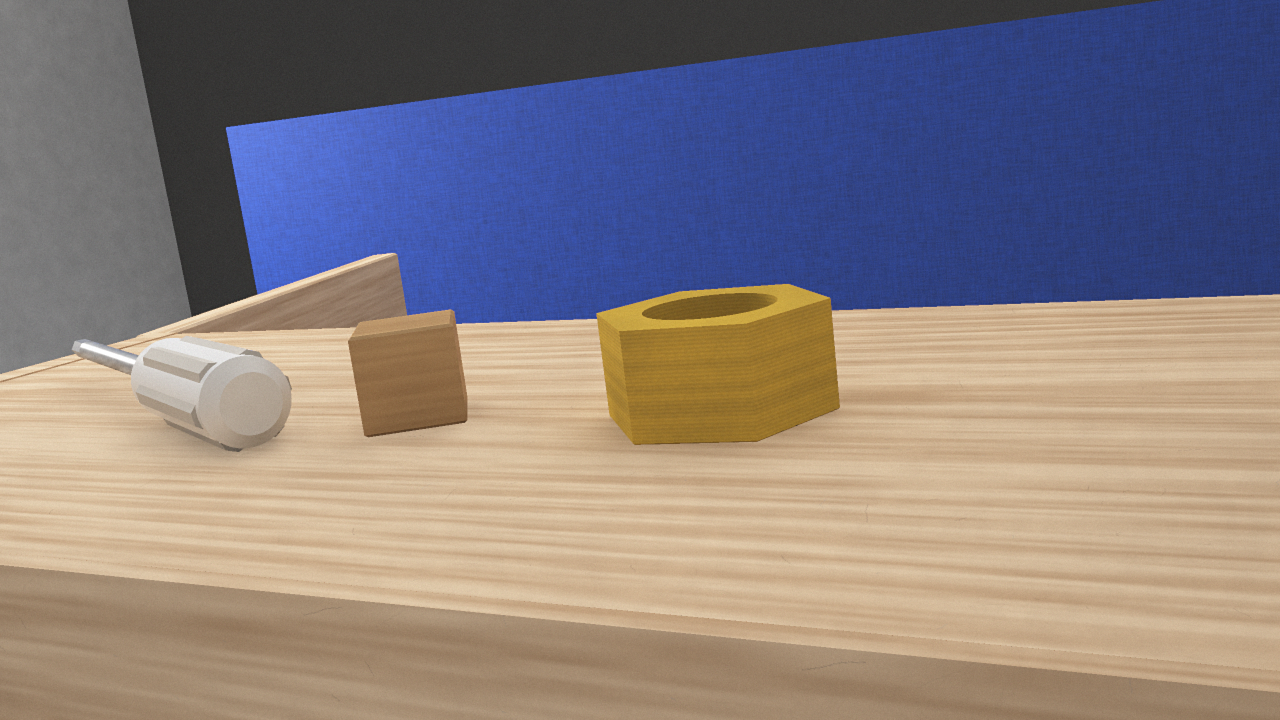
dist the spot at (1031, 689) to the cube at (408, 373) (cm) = 14.6
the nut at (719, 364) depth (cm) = 19.1
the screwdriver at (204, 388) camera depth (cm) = 22.1
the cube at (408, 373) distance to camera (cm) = 22.6
